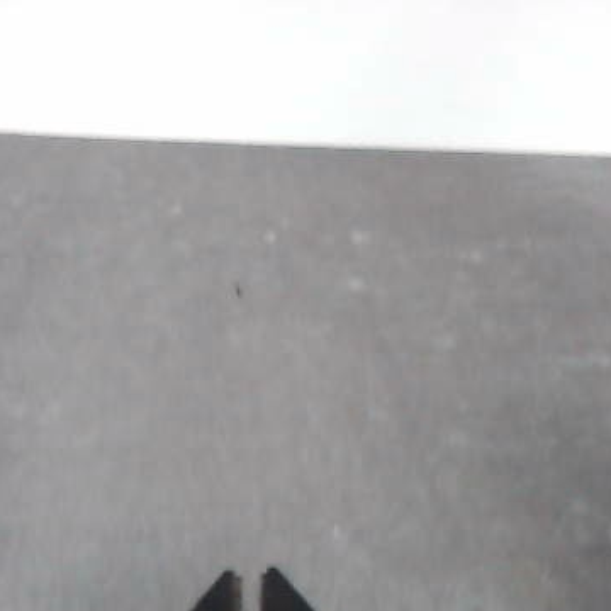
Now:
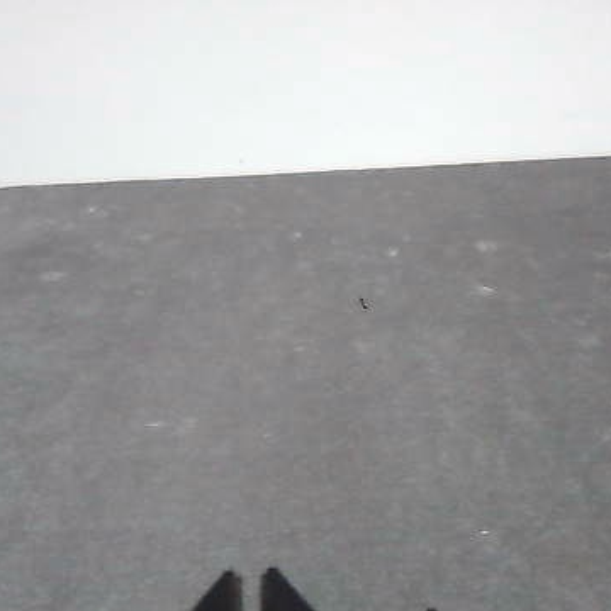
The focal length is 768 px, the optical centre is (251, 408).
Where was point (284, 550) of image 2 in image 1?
[144, 548]
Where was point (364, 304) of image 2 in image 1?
[239, 292]
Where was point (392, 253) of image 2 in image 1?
[271, 238]
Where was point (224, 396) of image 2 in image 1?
[92, 382]
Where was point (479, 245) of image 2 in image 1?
[354, 235]
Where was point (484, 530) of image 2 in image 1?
[335, 528]
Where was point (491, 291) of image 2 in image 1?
[360, 285]
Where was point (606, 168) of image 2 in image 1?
[476, 165]
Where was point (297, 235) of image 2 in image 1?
[177, 210]
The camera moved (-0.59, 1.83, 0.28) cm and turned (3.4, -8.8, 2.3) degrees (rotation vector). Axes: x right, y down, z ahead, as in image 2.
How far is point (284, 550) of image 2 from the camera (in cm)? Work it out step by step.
Match in image 1: (144, 548)
Lens distortion: small
Corrected for the turn = (144, 548) rotated by (-3.4, 8.8, -2.3) degrees = (269, 596)
Parallax in y = 596 - 550 = 46 px
Pixels from centre = 596 - 408 = 188 px
Depth = (focal length · move down - pixels from centre · move ahead) / parallax = (768 · 1.83 - 188 · 0.28) / 46 = (1405.44 - 52.64) / 46 = 1352.8 / 46 = 29.4 cm
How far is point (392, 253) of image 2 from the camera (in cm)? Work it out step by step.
Match in image 1: (271, 238)
Lens distortion: small
Corrected for the turn = (271, 238) rotated by (-3.4, 8.8, -2.3) degrees = (384, 280)
Parallax in y = 280 - 253 = 27 px
Pixels from centre = 280 - 408 = -128 px
Depth = (focal length · move down - pixels from centre · move ahead) / parallax = (768 · 1.83 - (-128) · 0.28) / 27 = (1405.44 - (-35.84)) / 27 = 1441.28 / 27 = 53.4 cm
